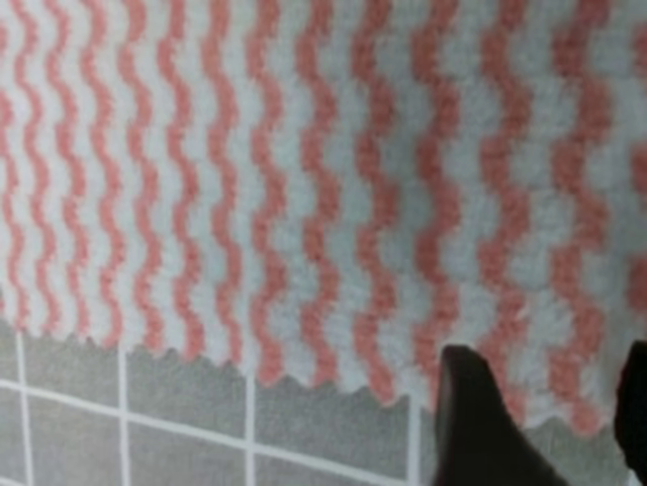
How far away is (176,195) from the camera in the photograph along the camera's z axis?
173mm

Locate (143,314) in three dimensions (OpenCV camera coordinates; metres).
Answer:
(-0.051, 0.016, 0.184)

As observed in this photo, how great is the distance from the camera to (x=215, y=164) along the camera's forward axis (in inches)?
6.49

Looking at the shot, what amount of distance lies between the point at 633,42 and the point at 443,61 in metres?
0.036

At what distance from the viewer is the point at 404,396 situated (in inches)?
5.90

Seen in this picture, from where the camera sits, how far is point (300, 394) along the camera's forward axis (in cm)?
16.4

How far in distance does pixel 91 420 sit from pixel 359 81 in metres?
0.139

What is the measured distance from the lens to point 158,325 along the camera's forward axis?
0.598 feet

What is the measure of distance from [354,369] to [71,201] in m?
0.105

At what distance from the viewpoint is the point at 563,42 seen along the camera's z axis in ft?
0.400

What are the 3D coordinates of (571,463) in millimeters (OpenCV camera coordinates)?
(56, 44, 134)

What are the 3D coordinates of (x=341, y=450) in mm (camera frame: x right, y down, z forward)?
(7, 49, 160)

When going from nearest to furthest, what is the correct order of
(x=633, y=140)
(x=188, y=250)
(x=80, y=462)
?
(x=633, y=140), (x=188, y=250), (x=80, y=462)

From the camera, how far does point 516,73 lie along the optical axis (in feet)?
0.416

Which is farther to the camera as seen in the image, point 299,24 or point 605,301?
point 299,24

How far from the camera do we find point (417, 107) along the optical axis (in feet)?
0.450

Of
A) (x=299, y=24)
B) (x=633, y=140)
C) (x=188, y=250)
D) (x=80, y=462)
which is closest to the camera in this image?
(x=633, y=140)

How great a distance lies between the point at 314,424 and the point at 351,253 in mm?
48

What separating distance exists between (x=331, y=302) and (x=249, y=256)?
2.6 centimetres

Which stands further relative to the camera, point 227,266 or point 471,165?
point 227,266

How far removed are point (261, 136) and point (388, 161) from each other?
35mm

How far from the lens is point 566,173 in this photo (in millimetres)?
125
